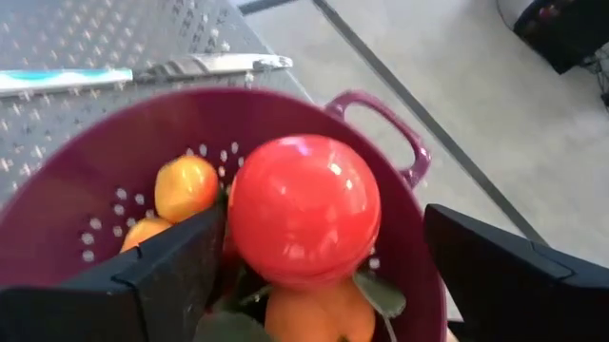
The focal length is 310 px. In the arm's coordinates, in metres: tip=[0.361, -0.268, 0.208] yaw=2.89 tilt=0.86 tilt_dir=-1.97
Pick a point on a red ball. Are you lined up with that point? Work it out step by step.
Red ball: at (304, 210)
Going straight down, the gripper lands at: (332, 222)
Offset right in the picture ≈ -0.012 m
Offset up in the picture ≈ -0.001 m
Picture right, in the arm's axes = (cos(yaw), sin(yaw)) = (cos(2.89), sin(2.89)) = (-0.969, 0.249)
Picture up, in the arm's axes = (-sin(yaw), cos(yaw)) = (-0.249, -0.969)
Move = offset right · picture right + offset up · picture up = -0.012 · (-0.969, 0.249) + (-0.001) · (-0.249, -0.969) = (0.012, -0.002) m
Goal = tip + move = (0.361, -0.268) + (0.012, -0.002) = (0.373, -0.270) m
Distance to move = √(0.012² + (-0.002)²) = 0.012 m
Lined up (within 0.02 m)? 0.012 < 0.02, so yes
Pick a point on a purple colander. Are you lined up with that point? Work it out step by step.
Purple colander: at (57, 237)
Going straight down, the gripper lands at: (332, 222)
Offset right in the picture ≈ -0.097 m
Offset up in the picture ≈ -0.005 m
Picture right, in the arm's axes = (cos(yaw), sin(yaw)) = (cos(2.89), sin(2.89)) = (-0.969, 0.249)
Picture up, in the arm's axes = (-sin(yaw), cos(yaw)) = (-0.249, -0.969)
Move = offset right · picture right + offset up · picture up = -0.097 · (-0.969, 0.249) + (-0.005) · (-0.249, -0.969) = (0.095, -0.019) m
Goal = tip + move = (0.361, -0.268) + (0.095, -0.019) = (0.456, -0.287) m
Distance to move = √(0.095² + (-0.019)²) = 0.097 m
Lined up (within 0.02 m)? 0.097 ≥ 0.02, so no
